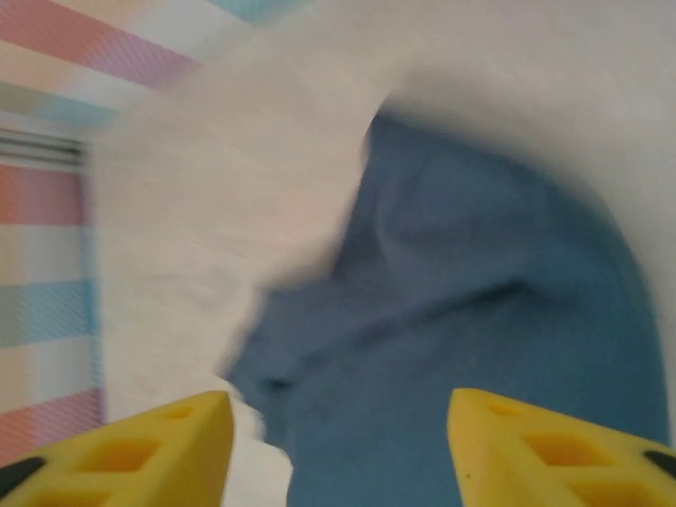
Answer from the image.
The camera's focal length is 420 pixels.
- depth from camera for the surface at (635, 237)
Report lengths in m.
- 0.214 meters, roughly.
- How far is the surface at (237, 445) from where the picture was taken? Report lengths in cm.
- Estimated at 41.9 centimeters.
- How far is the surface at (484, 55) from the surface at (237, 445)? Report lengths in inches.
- I'd say 15.9 inches.
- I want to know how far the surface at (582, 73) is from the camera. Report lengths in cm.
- 22.6 centimeters or so.
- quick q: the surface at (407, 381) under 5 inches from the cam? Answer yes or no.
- no
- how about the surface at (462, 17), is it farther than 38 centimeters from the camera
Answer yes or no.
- no
